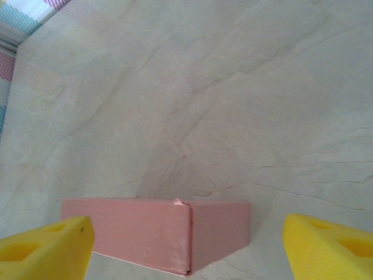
Operator: Is the paper box at pixel x=152, y=234 left or right of the gripper, and by how much?
Robot: 22 millimetres left
Operator: In the direction the gripper is pointing, how far off is the paper box at pixel x=152, y=234?
Robot: 40 millimetres
